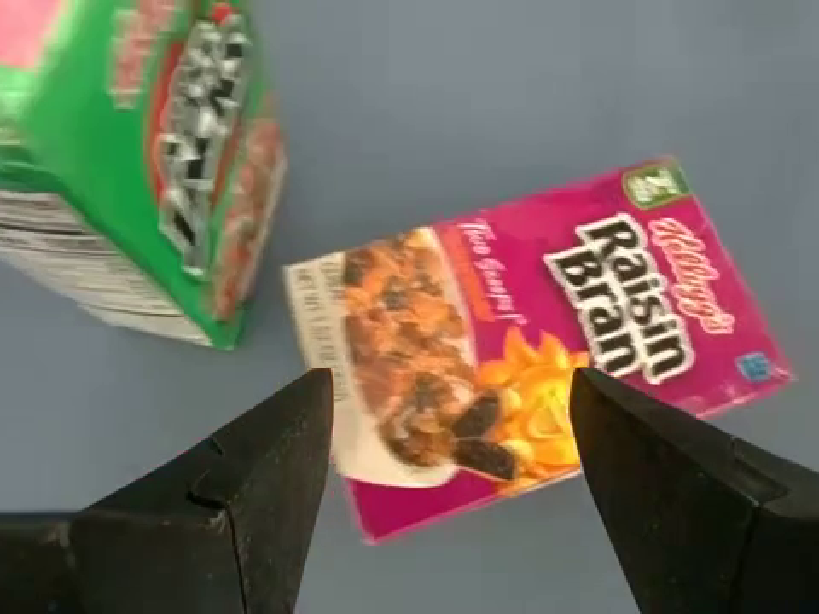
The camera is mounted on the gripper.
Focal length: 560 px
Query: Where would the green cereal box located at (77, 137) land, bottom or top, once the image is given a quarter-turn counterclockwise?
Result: bottom
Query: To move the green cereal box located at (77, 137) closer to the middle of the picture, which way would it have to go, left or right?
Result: right
